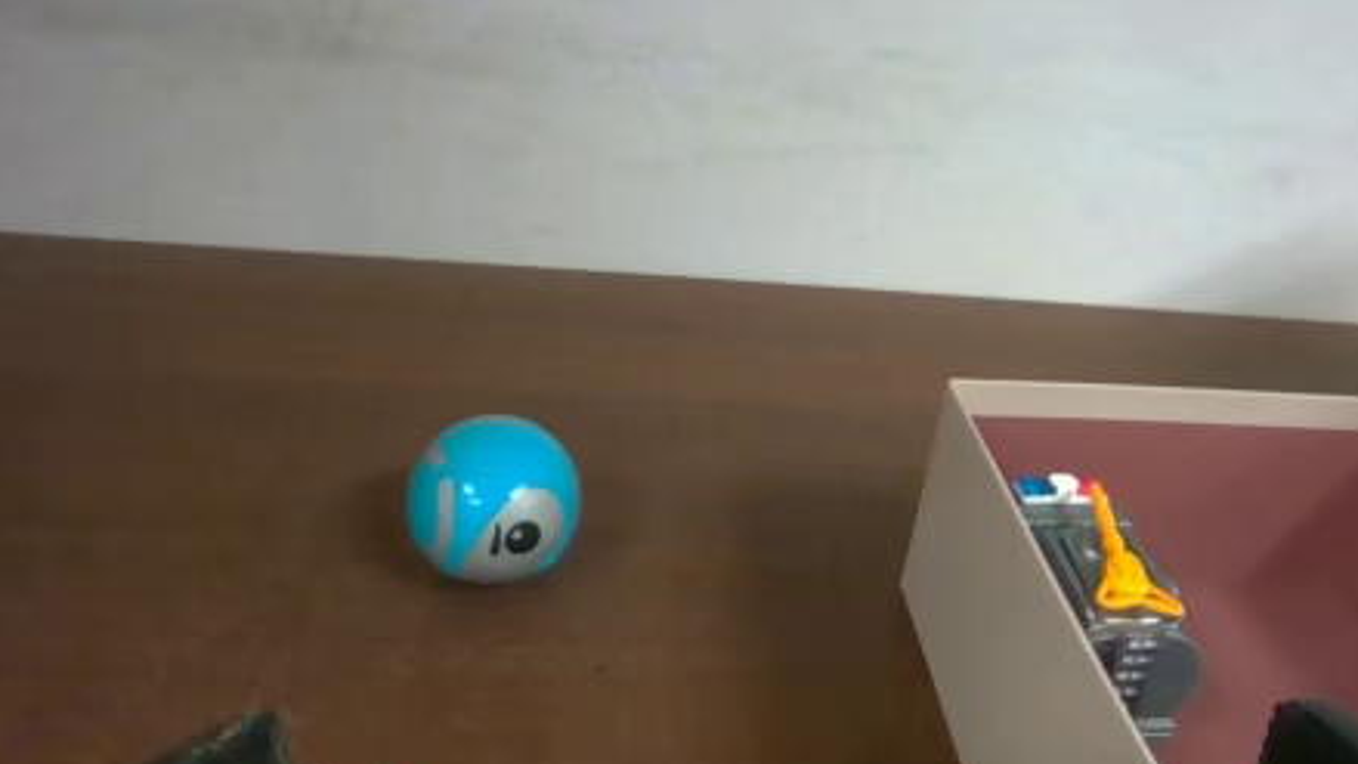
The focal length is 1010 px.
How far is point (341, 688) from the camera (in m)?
0.313
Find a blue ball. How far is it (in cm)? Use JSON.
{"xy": [493, 484], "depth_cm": 33.2}
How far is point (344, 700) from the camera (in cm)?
31.0
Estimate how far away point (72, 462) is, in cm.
39.1
